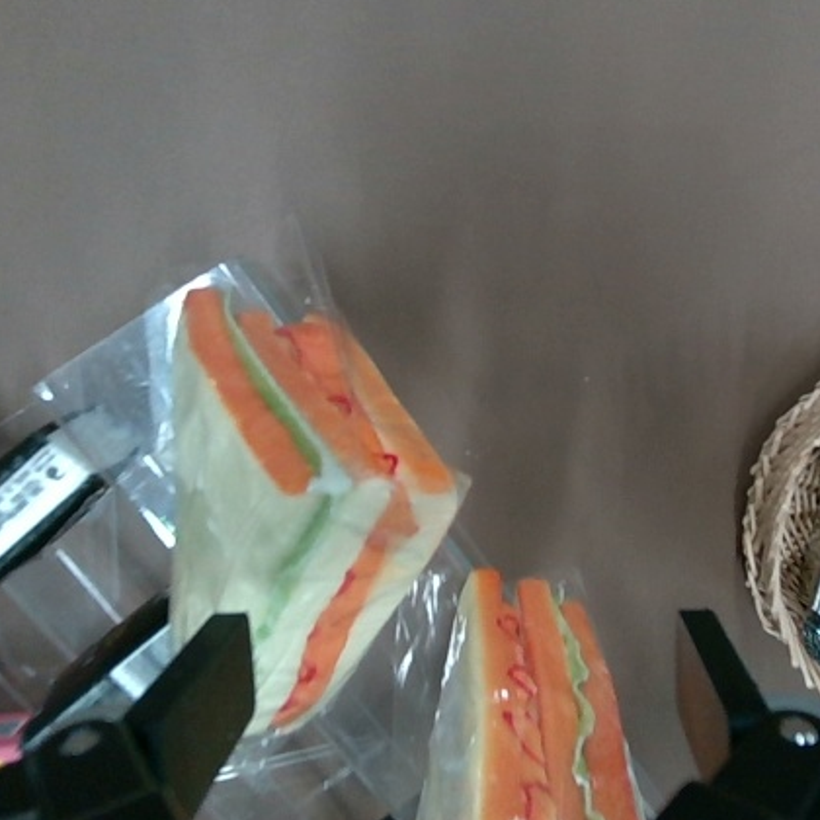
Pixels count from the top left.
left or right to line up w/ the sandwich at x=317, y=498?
Left

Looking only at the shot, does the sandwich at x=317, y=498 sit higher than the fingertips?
Yes

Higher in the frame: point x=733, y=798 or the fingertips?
The fingertips

